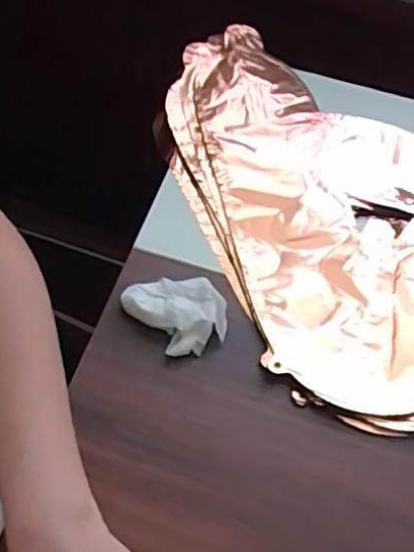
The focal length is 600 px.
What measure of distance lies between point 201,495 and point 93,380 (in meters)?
0.11

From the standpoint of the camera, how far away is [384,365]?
17.14 inches

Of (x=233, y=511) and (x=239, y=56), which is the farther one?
(x=239, y=56)

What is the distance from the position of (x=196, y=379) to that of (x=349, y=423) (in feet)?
0.36

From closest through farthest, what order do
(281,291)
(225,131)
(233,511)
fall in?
1. (233,511)
2. (281,291)
3. (225,131)

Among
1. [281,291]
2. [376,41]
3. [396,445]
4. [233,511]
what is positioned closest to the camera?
[233,511]

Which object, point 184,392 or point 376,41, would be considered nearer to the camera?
point 184,392

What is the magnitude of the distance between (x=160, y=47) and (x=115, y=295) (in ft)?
2.15

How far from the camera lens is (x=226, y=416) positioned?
1.341 ft

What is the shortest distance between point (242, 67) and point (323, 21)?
0.30 metres

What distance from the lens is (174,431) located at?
39.9 centimetres

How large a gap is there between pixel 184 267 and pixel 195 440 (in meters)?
0.14

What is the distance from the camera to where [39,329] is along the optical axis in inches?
14.72

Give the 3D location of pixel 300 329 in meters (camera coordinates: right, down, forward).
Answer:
(0.070, 0.040, 0.452)

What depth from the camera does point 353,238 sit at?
508 millimetres

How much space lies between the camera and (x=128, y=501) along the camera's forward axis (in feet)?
1.20

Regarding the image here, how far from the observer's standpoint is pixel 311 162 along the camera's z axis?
0.54 metres

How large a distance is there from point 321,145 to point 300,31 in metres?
0.40

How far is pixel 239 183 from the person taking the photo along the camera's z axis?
0.53m

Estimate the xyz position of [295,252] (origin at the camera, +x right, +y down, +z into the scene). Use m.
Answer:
(0.070, -0.019, 0.487)

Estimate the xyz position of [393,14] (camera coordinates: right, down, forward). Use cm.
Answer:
(24.2, -34.0, 81.9)

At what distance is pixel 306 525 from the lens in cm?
37.2

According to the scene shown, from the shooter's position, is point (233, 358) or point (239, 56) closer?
point (233, 358)
